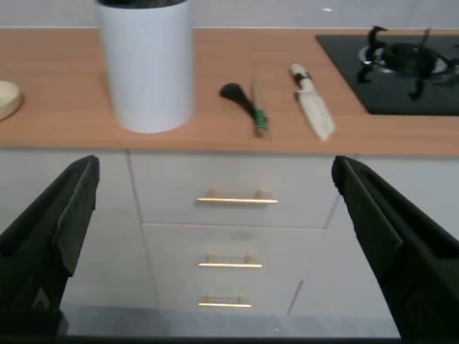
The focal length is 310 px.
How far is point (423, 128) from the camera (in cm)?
53.8
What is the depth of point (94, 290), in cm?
98.7
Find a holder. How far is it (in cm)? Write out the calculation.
Pixel: (144, 62)
Edge pixels: (107, 67), (192, 64)
Span in pixels = √((192 − 107)² + (67 − 64)²) = 85 px
Actual span ≈ 12.7 cm
Depth = focal length × actual span / span in pixels = 310 × 12.7 / 85 = 46.3 cm
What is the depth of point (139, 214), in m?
0.674
